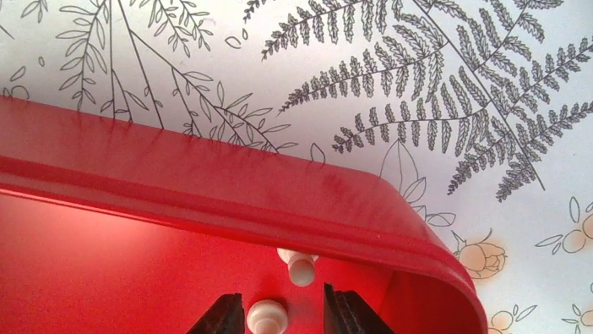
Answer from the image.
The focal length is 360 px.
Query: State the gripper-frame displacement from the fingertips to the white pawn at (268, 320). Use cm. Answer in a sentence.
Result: Reaching the white pawn at (268, 320) means the fingers travel 0.9 centimetres to the left, 3.3 centimetres down and 2.9 centimetres forward.
